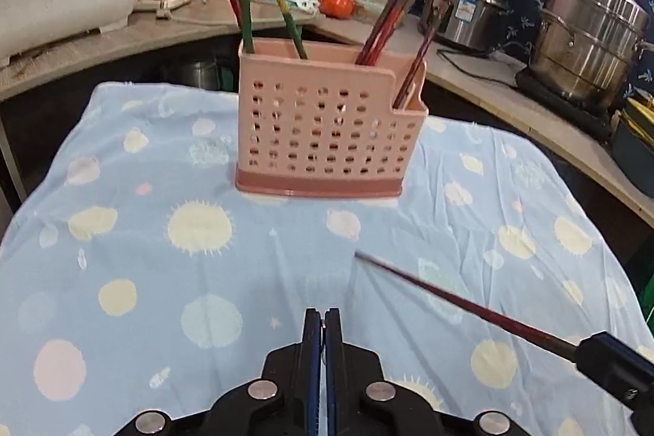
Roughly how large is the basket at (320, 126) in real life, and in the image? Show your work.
Actual size ~ 16.0 cm
Edges: (328, 197), (335, 44)
Apparent size = sqrt((335 - 328)**2 + (197 - 44)**2) = 153 px
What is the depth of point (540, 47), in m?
0.707
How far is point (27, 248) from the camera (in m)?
0.261
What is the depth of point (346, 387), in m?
0.082
